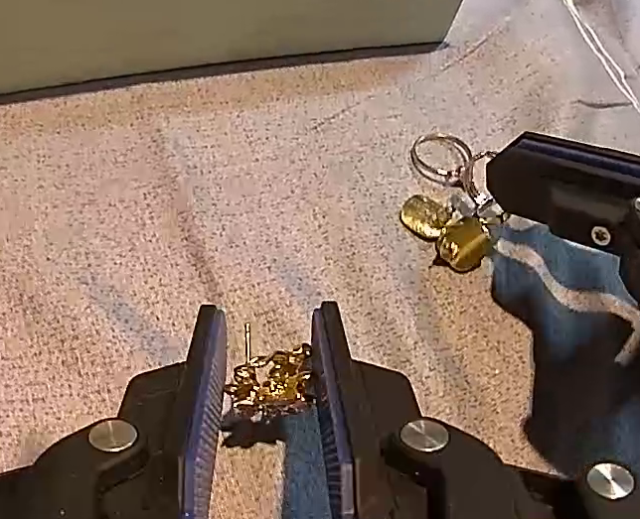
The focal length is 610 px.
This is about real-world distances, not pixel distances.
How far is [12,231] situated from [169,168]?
47 mm

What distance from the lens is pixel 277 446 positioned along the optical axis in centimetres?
13.0

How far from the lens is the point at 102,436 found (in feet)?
0.266

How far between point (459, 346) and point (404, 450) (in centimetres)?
7.6

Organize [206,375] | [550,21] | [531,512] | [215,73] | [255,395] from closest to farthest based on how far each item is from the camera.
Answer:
[531,512], [206,375], [255,395], [215,73], [550,21]

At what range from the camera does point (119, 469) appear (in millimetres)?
77

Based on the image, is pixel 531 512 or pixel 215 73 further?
pixel 215 73

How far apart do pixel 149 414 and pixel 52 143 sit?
10.1 cm

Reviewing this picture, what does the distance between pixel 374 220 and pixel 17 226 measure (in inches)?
3.75

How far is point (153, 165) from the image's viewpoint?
16.3 centimetres

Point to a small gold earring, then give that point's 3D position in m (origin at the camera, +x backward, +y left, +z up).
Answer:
(271,377), at (-0.125, 0.010, -0.025)

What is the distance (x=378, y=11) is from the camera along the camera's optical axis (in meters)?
0.196

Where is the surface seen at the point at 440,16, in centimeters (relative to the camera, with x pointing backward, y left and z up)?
(-21.0, -4.6, 8.8)

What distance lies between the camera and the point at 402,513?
74 mm

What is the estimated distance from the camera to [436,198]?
6.99 inches

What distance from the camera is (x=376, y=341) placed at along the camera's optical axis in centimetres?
15.0

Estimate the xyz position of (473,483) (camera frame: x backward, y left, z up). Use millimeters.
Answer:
(-75, -20, -30)
